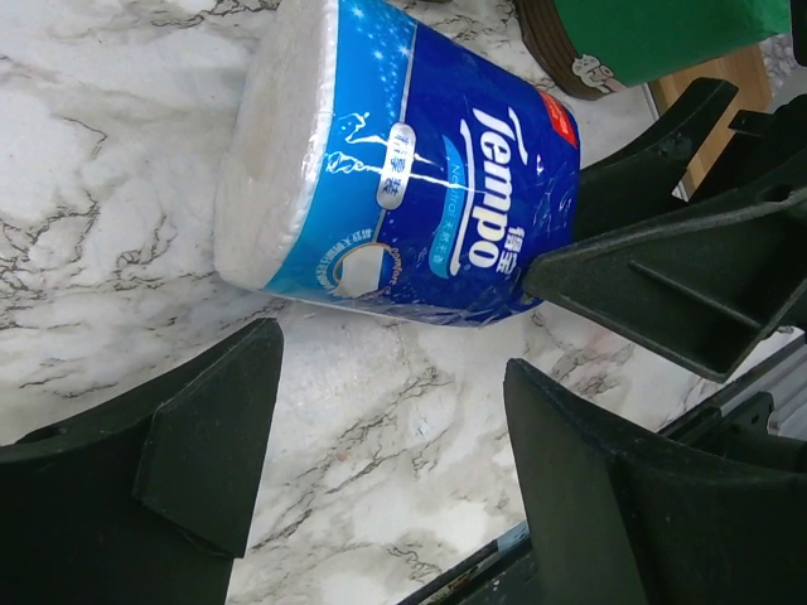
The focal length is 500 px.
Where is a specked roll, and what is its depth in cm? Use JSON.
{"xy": [399, 175], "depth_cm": 14.2}
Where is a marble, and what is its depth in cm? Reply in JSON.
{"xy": [387, 484], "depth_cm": 25.9}
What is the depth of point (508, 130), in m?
0.163
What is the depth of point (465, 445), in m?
0.289
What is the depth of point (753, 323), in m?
0.164
